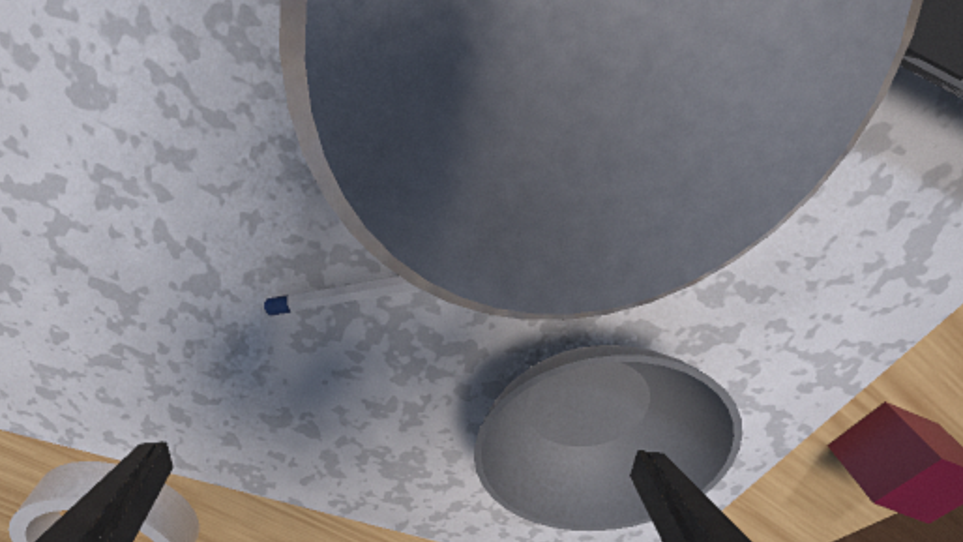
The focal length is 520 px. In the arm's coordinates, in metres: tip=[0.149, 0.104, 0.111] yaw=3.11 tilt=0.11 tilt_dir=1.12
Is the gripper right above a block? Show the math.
Block: at (909, 464)
Where the gripper would land: (420, 229)
Offset right in the picture ≈ 0.201 m
Offset up in the picture ≈ -0.081 m
Picture right, in the arm's axes = (cos(yaw), sin(yaw)) = (cos(3.11), sin(3.11)) = (-1.000, 0.032)
Picture up, in the arm's axes = (-sin(yaw), cos(yaw)) = (-0.032, -1.000)
Move = offset right × picture right + offset up × picture up = 0.201 × (-1.000, 0.032) + (-0.081) × (-0.032, -1.000) = (-0.198, 0.087) m
New position = tip + move = (0.149, 0.104) + (-0.198, 0.087) = (-0.049, 0.191) m
Distance to move = √((-0.198)² + 0.087²) = 0.216 m
Lined up (within 0.02 m)? 0.216 ≥ 0.02, so no
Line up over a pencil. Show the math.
Pencil: at (336, 295)
Where the gripper would land: (420, 229)
Offset right in the picture ≈ -0.031 m
Offset up in the picture ≈ -0.026 m
Picture right, in the arm's axes = (cos(yaw), sin(yaw)) = (cos(3.11), sin(3.11)) = (-1.000, 0.032)
Picture up, in the arm's axes = (-sin(yaw), cos(yaw)) = (-0.032, -1.000)
Move = offset right × picture right + offset up × picture up = -0.031 × (-1.000, 0.032) + (-0.026) × (-0.032, -1.000) = (0.032, 0.025) m
New position = tip + move = (0.149, 0.104) + (0.032, 0.025) = (0.181, 0.129) m
Distance to move = √(0.032² + 0.025²) = 0.041 m
Lined up to begin with (within 0.02 m)? 0.041 ≥ 0.02, so no
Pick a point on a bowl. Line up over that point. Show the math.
Bowl: at (598, 434)
Where the gripper would land: (420, 229)
Offset right in the picture ≈ 0.086 m
Offset up in the picture ≈ -0.097 m
Picture right, in the arm's axes = (cos(yaw), sin(yaw)) = (cos(3.11), sin(3.11)) = (-1.000, 0.032)
Picture up, in the arm's axes = (-sin(yaw), cos(yaw)) = (-0.032, -1.000)
Move = offset right × picture right + offset up × picture up = 0.086 × (-1.000, 0.032) + (-0.097) × (-0.032, -1.000) = (-0.083, 0.100) m
New position = tip + move = (0.149, 0.104) + (-0.083, 0.100) = (0.066, 0.204) m
Distance to move = √((-0.083)² + 0.100²) = 0.130 m
Lined up to begin with (within 0.02 m)? 0.130 ≥ 0.02, so no
